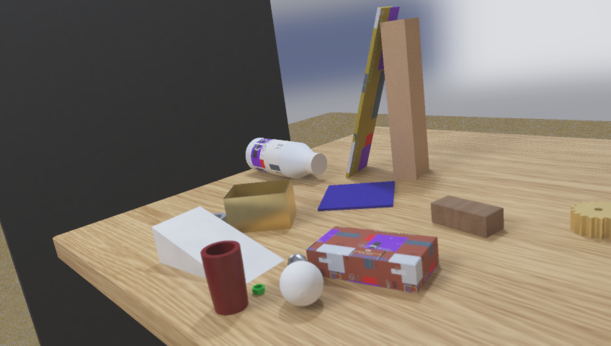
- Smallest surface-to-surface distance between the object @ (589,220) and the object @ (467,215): 2 inches
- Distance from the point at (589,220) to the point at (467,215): 4 inches
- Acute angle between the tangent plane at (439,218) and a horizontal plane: 90 degrees
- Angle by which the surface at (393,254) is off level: 0 degrees
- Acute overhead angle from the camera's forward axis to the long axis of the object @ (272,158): 38 degrees
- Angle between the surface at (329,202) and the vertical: 90 degrees
